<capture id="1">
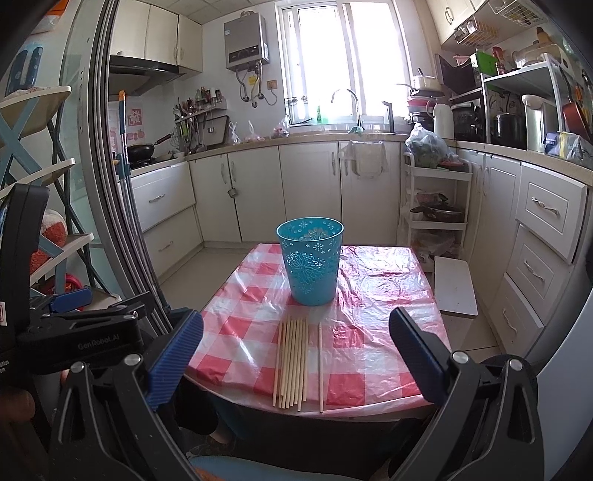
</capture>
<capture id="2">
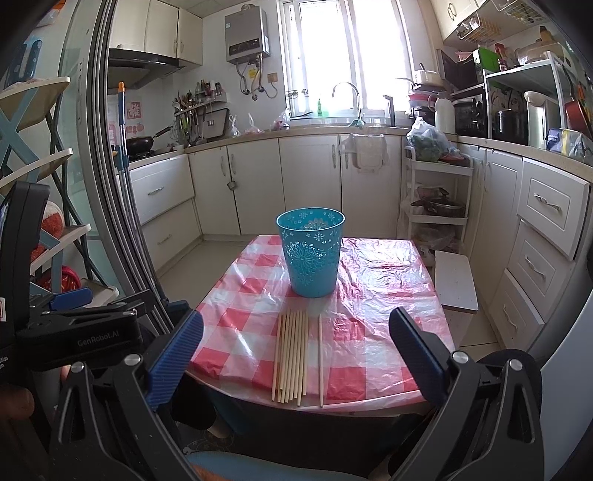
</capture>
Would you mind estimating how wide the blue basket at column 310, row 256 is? 11.1cm.
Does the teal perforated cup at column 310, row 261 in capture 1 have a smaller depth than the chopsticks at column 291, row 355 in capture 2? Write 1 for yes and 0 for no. 0
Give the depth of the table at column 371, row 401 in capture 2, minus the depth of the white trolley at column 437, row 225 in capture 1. -79.0cm.
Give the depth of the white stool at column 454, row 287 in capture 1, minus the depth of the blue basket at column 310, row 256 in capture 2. 26.8cm.
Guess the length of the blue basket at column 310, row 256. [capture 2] 19.4cm.
